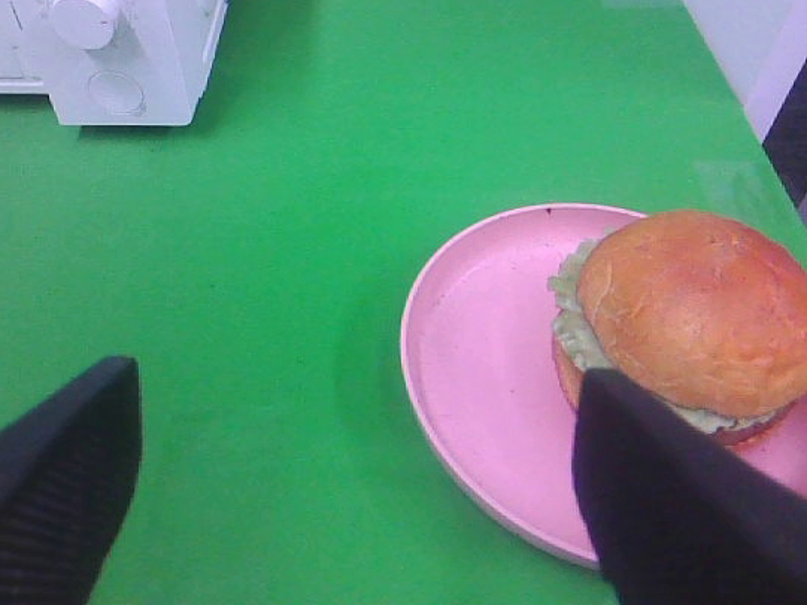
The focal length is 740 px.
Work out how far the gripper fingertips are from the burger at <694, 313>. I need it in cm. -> Approx. 24.3cm
